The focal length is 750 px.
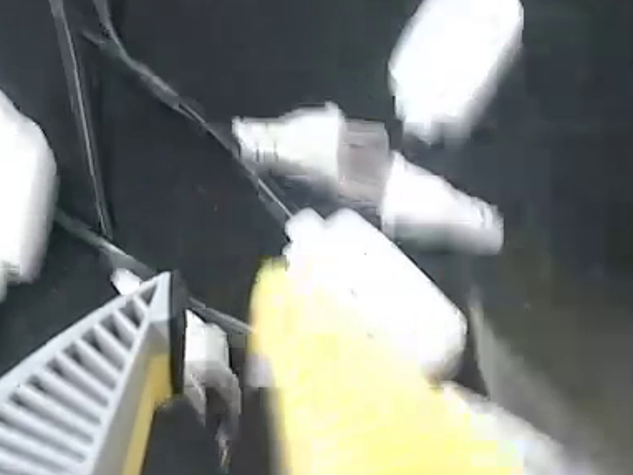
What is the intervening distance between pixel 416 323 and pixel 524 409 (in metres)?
0.037

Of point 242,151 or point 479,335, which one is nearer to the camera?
point 479,335

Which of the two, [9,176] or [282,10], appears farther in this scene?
[282,10]

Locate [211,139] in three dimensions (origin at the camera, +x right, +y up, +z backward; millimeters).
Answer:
(-41, 38, -290)

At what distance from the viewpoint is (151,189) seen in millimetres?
278

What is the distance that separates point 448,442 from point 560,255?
178 mm

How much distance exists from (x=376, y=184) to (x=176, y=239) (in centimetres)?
7.5

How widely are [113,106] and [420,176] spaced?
0.415 ft

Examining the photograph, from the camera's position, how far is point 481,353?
23.8cm

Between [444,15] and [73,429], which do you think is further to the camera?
[444,15]

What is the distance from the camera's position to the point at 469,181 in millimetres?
274

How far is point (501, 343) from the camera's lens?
23.9cm

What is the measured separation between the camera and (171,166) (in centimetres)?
28.4

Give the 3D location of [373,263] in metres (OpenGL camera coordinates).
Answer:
(0.018, -0.008, -0.241)

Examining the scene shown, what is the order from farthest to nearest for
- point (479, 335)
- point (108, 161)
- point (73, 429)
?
point (108, 161), point (479, 335), point (73, 429)

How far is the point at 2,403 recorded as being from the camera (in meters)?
0.090

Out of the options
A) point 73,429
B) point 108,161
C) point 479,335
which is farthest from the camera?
point 108,161

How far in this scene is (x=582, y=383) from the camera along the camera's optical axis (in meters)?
0.232

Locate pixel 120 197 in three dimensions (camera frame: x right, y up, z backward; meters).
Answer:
(-0.074, 0.015, -0.275)

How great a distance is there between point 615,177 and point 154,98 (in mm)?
175

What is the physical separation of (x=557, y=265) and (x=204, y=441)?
12.5 cm

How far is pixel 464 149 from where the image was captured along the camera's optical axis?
283 mm

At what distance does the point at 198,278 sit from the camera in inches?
10.14
